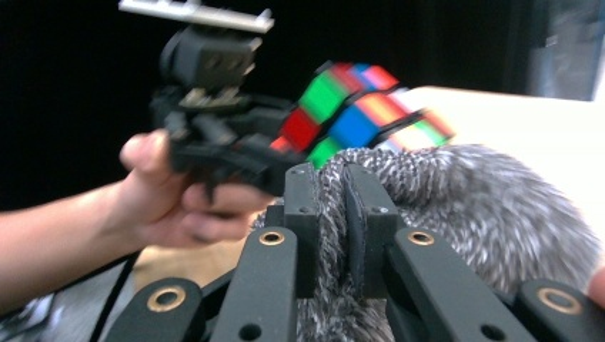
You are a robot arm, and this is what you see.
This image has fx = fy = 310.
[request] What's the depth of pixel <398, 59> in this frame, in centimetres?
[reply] ~144 cm
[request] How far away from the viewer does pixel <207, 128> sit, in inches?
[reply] ~7 in
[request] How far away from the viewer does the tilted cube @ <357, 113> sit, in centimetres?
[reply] ~12 cm
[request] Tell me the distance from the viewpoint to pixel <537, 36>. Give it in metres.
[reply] ~1.18 m
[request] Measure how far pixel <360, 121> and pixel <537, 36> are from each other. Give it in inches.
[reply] ~58 in
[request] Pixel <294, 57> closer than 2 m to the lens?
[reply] Yes
